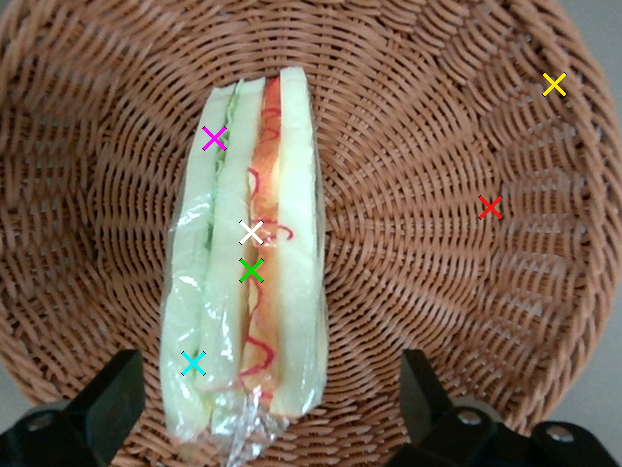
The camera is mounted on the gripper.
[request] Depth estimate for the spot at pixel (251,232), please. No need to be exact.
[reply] Approximately 16 cm.
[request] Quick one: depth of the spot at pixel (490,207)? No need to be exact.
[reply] Approximately 23 cm.
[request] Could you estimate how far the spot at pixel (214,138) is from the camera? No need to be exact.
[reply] Approximately 18 cm.
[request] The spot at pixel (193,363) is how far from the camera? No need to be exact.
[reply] Approximately 14 cm.
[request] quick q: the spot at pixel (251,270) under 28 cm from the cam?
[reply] Yes.
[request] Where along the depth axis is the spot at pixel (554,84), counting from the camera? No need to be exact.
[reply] Approximately 18 cm.
